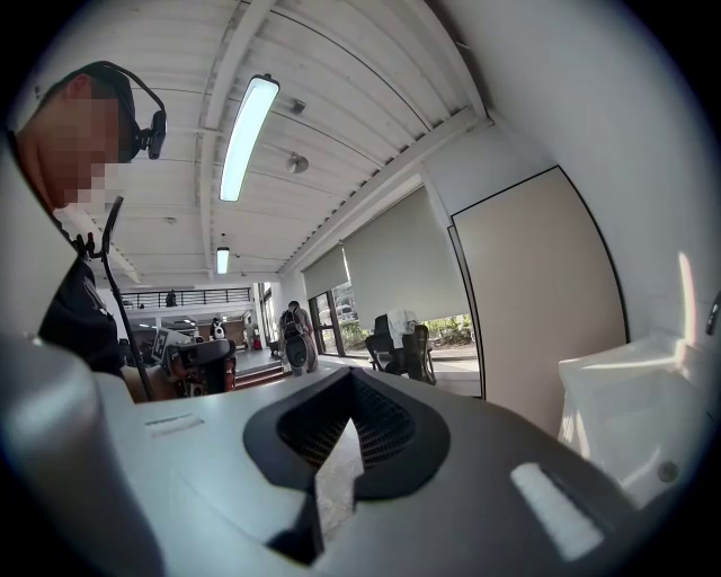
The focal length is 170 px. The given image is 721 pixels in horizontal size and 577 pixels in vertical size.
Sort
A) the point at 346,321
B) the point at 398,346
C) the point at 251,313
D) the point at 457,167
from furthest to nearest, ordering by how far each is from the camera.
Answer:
the point at 251,313 > the point at 346,321 > the point at 457,167 > the point at 398,346

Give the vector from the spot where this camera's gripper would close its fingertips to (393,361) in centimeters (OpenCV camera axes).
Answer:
(33.8, 60.1, 127.6)

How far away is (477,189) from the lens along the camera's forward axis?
1.292 m

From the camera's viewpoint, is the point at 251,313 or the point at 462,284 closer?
the point at 462,284

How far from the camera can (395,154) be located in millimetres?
1793

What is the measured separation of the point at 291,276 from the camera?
449.3 centimetres

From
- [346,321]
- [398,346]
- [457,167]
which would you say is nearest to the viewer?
[398,346]

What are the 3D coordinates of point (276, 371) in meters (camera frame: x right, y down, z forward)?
(-2.092, 2.261, 3.977)

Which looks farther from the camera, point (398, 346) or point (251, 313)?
point (251, 313)

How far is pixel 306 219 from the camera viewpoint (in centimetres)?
279.1

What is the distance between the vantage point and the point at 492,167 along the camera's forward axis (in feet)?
3.727

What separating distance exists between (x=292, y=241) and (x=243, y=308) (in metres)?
2.733

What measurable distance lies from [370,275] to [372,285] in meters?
0.166

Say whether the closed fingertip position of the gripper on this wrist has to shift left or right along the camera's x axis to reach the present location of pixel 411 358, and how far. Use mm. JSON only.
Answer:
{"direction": "right", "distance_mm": 484}

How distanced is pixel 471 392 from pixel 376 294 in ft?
5.837

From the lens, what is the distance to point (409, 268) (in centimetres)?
214.9

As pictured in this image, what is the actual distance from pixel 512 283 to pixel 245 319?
5.870 metres

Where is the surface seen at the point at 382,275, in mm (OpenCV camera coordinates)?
(398, -157, 2485)

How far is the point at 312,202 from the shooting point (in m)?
2.397

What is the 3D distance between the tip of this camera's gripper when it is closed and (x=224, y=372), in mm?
265

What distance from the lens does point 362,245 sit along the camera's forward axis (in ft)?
9.052

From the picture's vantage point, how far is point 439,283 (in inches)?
73.43

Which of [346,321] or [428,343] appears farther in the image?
[346,321]

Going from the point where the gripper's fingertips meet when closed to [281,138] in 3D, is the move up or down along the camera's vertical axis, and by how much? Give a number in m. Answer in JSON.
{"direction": "up", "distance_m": 1.503}

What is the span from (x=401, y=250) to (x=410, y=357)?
1.417 m

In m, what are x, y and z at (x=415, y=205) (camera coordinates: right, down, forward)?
(0.778, -1.053, 2.027)

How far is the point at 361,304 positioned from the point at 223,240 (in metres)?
2.775
